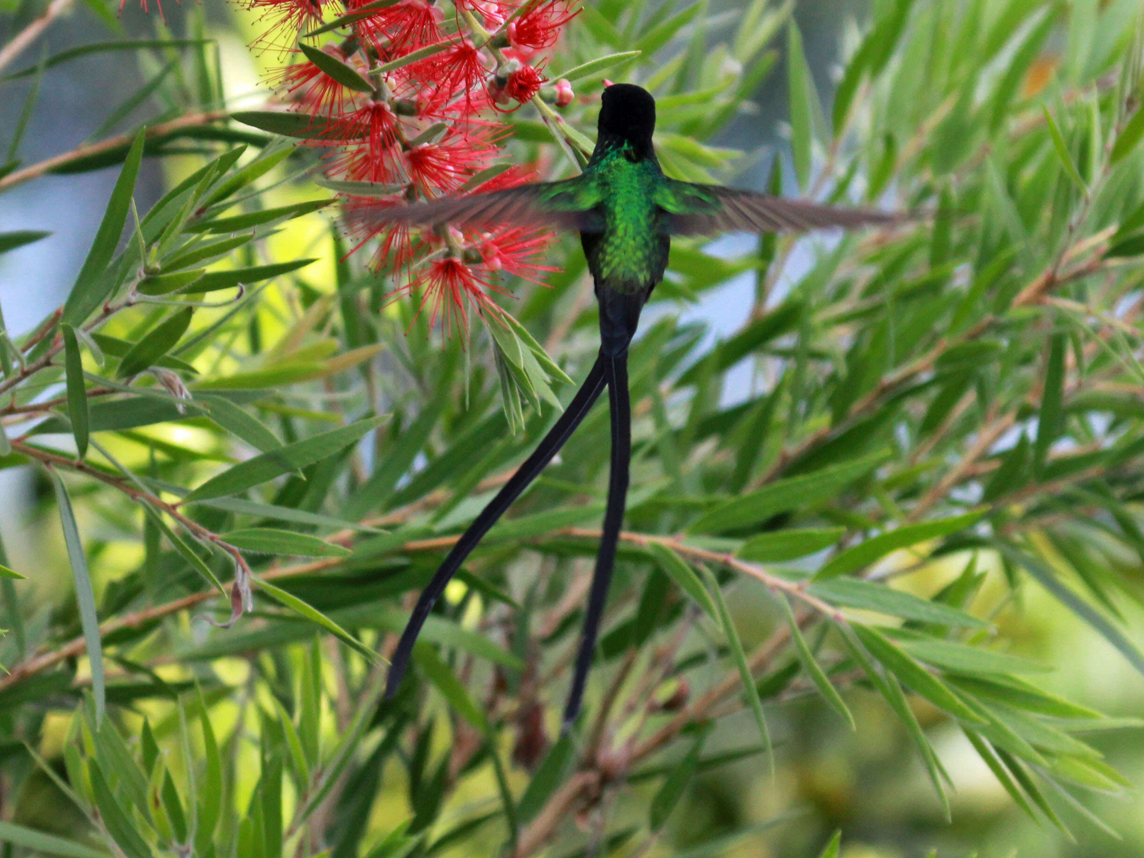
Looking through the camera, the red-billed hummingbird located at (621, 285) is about 51.9 centimetres away.
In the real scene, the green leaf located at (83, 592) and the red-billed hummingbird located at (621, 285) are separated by 20.4 centimetres, point to point.
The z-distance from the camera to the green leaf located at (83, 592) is 48.4 centimetres.
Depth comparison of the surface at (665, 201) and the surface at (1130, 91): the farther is the surface at (1130, 91).
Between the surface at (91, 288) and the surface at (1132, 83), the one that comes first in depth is the surface at (91, 288).
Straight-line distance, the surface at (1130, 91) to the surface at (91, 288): 43.8 centimetres.
